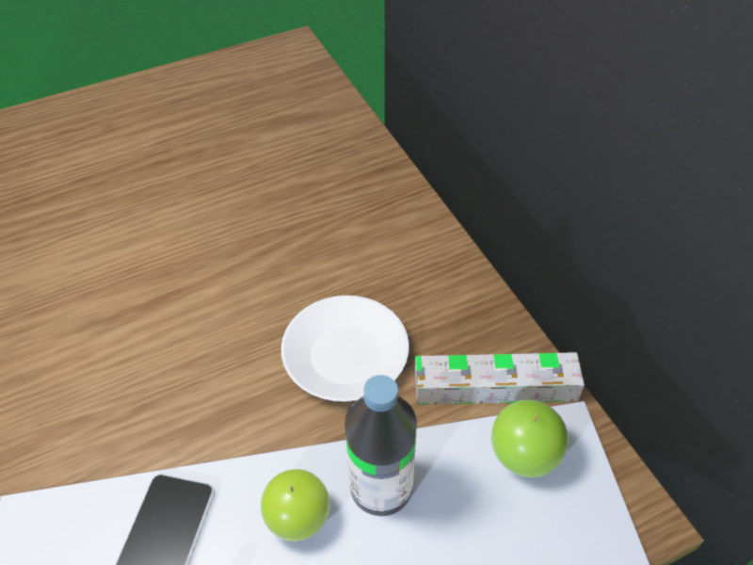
I'd like the distance from the camera to the plate at pixel (344,347). In mm, please. Reply in plain English.
The camera is 937 millimeters from the plate at pixel (344,347).
Would you mind estimating how wide the box at pixel (498,379) is in mm? Reply in plain English.
I'd say 55 millimeters.
What's the end-to-end length of the box at pixel (498,379) in mm? Reply in plain English.
Roughly 190 millimeters.
depth from camera for the bottle at pixel (380,447)
In mm, please. Reply in plain English.
It's roughly 691 millimeters from the lens.
Checking: how far is the box at pixel (498,379) from my camera right now in mm? Reply in plain English.
Its depth is about 867 millimeters.
